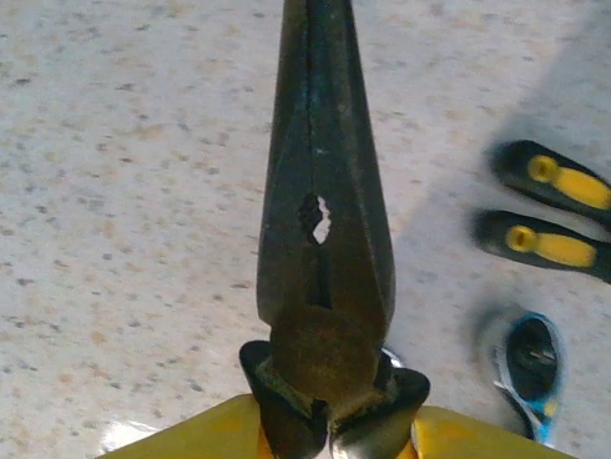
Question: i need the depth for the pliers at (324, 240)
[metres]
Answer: 0.081 m

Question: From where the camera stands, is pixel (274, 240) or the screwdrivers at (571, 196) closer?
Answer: pixel (274, 240)

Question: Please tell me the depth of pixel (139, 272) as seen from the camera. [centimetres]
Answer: 16.0 cm

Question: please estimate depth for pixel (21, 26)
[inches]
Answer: 5.9 in

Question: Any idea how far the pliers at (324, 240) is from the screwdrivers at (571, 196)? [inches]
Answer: 4.4 in

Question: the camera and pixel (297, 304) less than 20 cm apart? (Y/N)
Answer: Y

